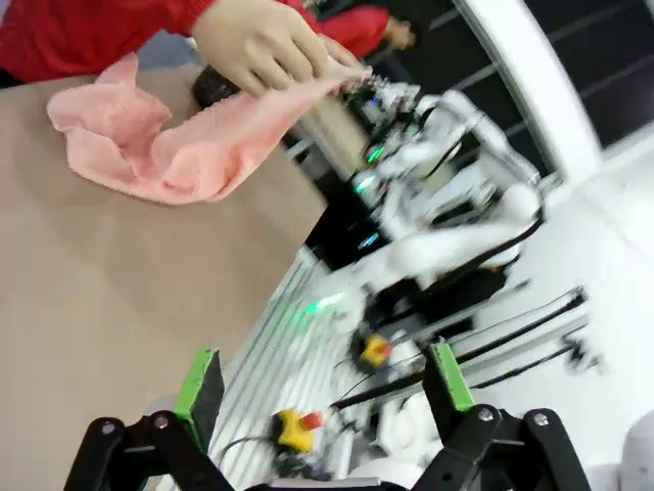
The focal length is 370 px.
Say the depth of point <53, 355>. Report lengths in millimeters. 343mm
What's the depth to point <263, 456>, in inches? 27.4in
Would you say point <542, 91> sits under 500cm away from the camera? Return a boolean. true
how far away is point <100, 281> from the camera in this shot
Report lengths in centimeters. 44.6cm
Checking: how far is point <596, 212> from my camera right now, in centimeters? 310.5cm
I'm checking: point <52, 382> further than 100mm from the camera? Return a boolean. true
